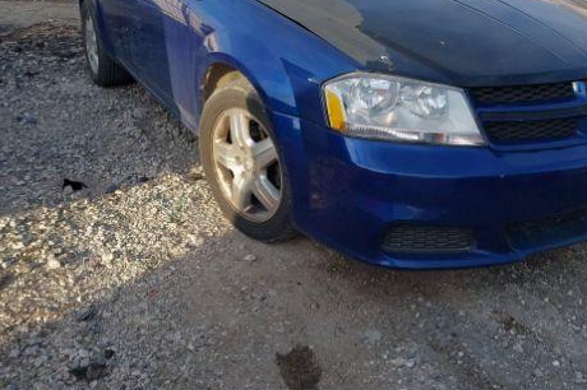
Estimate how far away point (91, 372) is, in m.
2.25
